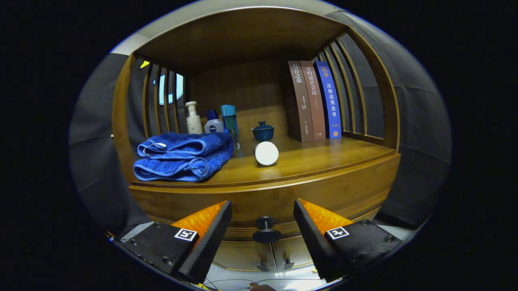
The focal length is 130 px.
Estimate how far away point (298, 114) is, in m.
0.323
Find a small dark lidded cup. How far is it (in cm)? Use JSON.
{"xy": [262, 130], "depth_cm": 36.5}
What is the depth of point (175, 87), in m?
0.335
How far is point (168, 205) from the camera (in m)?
0.153
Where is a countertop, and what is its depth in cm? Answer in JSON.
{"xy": [323, 157], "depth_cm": 20.4}
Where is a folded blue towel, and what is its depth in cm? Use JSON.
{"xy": [184, 155], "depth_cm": 17.8}
